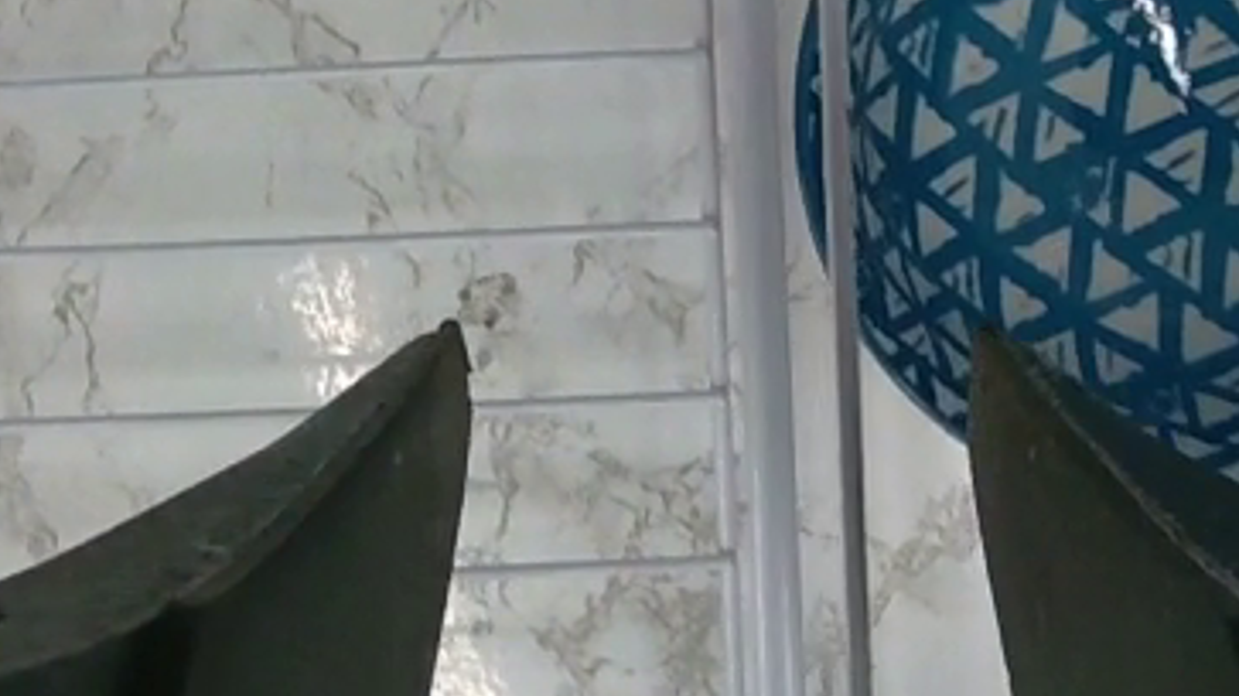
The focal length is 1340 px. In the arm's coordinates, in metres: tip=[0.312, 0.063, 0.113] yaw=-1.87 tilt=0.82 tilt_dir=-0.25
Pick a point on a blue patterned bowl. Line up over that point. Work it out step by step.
Blue patterned bowl: at (1237, 42)
Spot straight below the gripper: (749, 266)
Gap right in the picture ≈ 0.085 m
Gap up in the picture ≈ 0.041 m
Picture right, in the arm's axes = (cos(yaw), sin(yaw)) = (cos(-1.87), sin(-1.87)) = (-0.295, -0.956)
Picture up, in the arm's axes = (-sin(yaw), cos(yaw)) = (0.956, -0.295)
Move = gap right × picture right + gap up × picture up = 0.085 × (-0.295, -0.956) + 0.041 × (0.956, -0.295) = (0.014, -0.093) m
Goal = tip + move = (0.312, 0.063) + (0.014, -0.093) = (0.326, -0.030) m
Distance to move = √(0.014² + (-0.093)²) = 0.094 m
Lined up before the move (within 0.02 m)? 0.094 ≥ 0.02, so no
